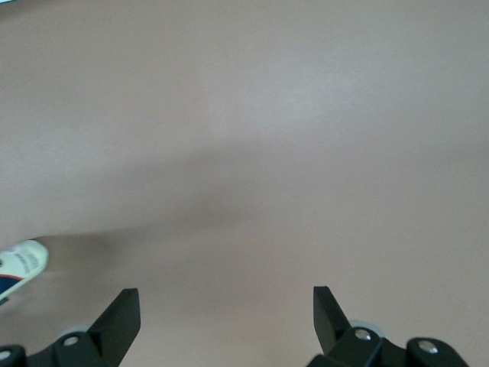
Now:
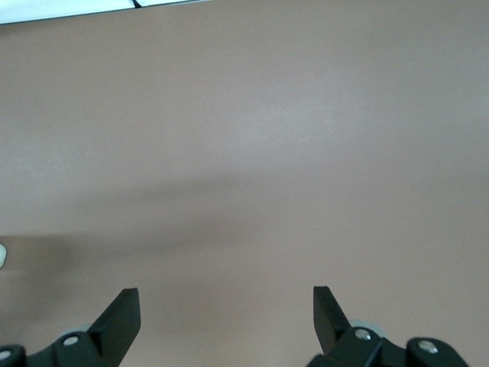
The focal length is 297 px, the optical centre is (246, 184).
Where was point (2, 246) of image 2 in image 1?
[44, 247]
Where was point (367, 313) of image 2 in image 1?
[439, 303]
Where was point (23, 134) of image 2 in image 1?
[52, 125]
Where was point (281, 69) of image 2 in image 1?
[339, 29]
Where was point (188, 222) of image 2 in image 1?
[238, 212]
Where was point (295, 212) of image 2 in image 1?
[357, 196]
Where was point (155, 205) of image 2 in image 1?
[200, 195]
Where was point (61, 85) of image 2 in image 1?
[88, 67]
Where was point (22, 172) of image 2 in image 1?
[55, 167]
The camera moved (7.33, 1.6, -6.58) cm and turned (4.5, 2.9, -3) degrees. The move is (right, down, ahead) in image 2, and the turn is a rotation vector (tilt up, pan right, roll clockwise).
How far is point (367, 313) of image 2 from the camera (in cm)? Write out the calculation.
In image 1: (439, 303)
Lens distortion: small
With the camera's turn undone = (439, 303) rotated by (-4.5, -2.9, 3) degrees = (418, 337)
Shift in x = 418 - 367 = 51 px
Pixels from centre = 418 - 246 = 172 px
Depth = (focal length * move right - pixels from centre * move ahead) / shift = (297 * 7.33 - 172 * (-6.58)) / 51 = (2177.01 - (-1131.76)) / 51 = 3308.77 / 51 = 64.9 cm
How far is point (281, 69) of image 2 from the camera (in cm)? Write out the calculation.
In image 1: (339, 29)
Lens distortion: small
With the camera's turn undone = (339, 29) rotated by (-4.5, -2.9, 3) degrees = (327, 64)
Shift in x = 327 - 281 = 46 px
Pixels from centre = 327 - 246 = 81 px
Depth = (focal length * move right - pixels from centre * move ahead) / shift = (297 * 7.33 - 81 * (-6.58)) / 46 = (2177.01 - (-532.98)) / 46 = 2709.99 / 46 = 58.9 cm
